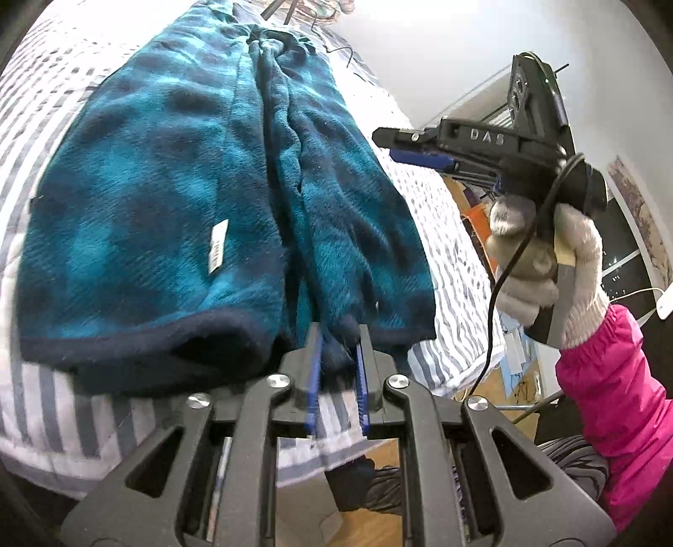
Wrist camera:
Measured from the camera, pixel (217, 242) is 12.6 centimetres away.
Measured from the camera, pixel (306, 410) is 6.8 centimetres away.
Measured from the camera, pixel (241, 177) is 14.4 centimetres away.
